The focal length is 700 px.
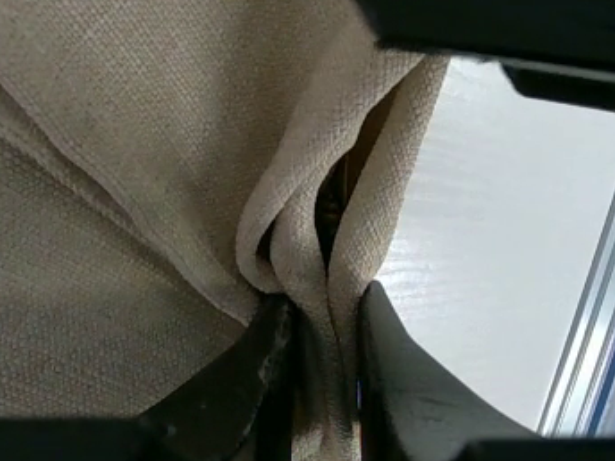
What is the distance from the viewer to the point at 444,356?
8.79 inches

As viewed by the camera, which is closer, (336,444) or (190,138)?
(190,138)

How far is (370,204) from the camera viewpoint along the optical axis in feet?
0.431

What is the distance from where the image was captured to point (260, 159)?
0.133 m

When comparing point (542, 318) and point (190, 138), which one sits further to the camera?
point (542, 318)

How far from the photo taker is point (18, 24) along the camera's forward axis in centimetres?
9.6

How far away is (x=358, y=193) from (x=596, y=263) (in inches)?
7.99

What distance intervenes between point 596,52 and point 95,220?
0.271 feet

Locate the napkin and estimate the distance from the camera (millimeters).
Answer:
(15,136), 101 millimeters

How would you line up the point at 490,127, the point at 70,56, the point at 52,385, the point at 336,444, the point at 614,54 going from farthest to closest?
the point at 490,127
the point at 336,444
the point at 52,385
the point at 70,56
the point at 614,54

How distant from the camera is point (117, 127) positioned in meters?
0.111

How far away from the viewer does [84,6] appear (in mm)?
102

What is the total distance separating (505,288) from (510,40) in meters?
0.184

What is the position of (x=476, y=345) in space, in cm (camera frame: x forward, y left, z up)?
(23.7, -5.7, -3.9)

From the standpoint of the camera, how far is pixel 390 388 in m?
0.091

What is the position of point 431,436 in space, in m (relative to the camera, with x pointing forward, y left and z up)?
(0.074, -0.013, -0.022)

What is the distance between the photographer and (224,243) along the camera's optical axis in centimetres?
13.4
